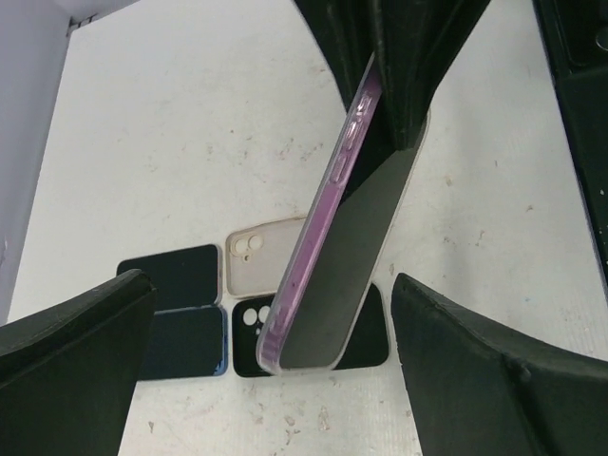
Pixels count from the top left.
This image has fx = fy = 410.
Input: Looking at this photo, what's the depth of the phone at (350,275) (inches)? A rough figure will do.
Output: The phone at (350,275) sits about 8 inches away.
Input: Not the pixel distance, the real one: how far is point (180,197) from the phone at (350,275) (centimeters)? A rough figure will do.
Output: That's roughly 36 centimeters.
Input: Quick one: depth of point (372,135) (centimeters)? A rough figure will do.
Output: The depth is 17 centimeters.
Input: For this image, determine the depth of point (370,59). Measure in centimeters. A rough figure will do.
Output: Approximately 17 centimeters.
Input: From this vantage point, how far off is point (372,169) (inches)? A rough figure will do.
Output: Its depth is about 7 inches.
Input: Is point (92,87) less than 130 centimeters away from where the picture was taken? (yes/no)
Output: yes
